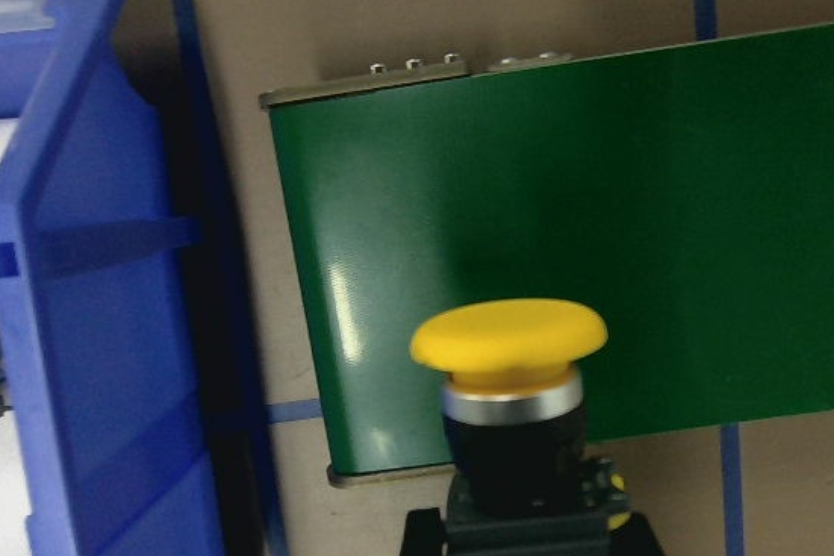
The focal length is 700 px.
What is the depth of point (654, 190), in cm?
26.6
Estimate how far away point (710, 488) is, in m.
0.365
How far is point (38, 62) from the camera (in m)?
0.278
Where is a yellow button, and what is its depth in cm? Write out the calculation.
Pixel: (506, 343)
Edge pixels: (412, 351), (605, 338)
Span in pixels = √((605 - 412)² + (351 - 338)²) = 193 px
True span ≈ 4.2 cm
Depth = focal length · true span / span in pixels = 700 · 4.2 / 193 = 15.2 cm
